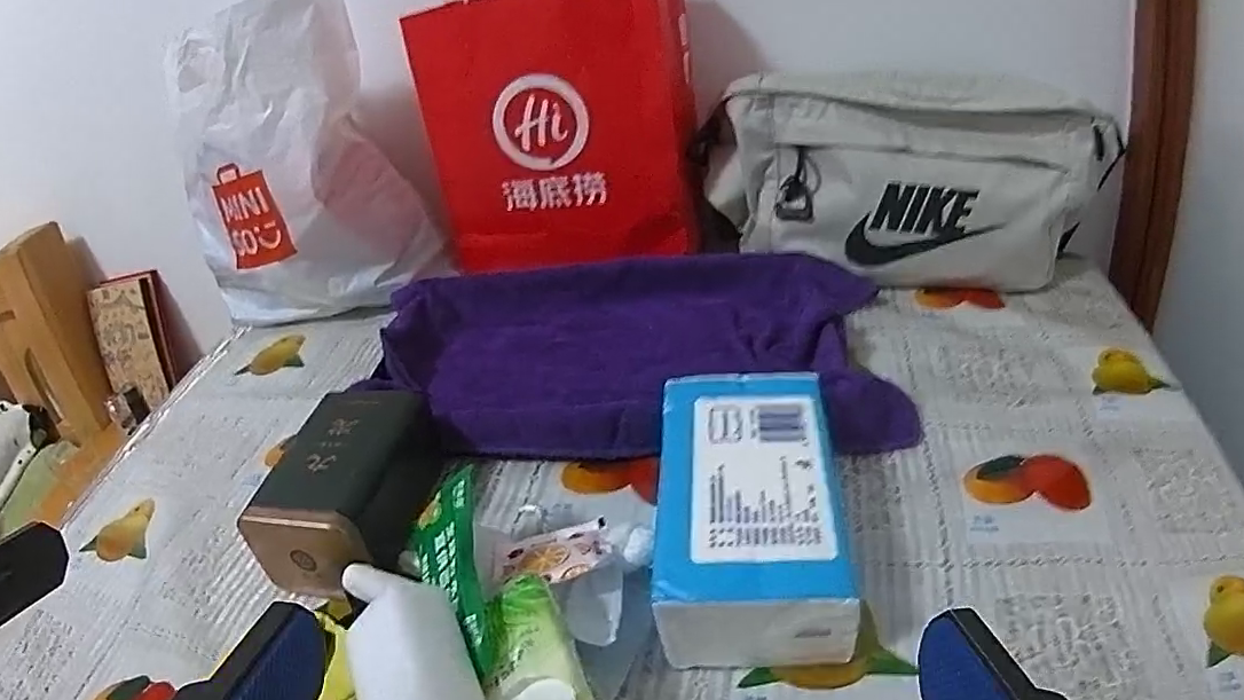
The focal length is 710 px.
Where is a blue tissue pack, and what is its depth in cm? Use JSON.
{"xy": [752, 541], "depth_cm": 30.2}
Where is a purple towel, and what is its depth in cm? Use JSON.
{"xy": [522, 360], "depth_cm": 54.8}
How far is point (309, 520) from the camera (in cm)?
34.2
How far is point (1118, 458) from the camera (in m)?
0.377
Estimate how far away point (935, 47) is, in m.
0.579
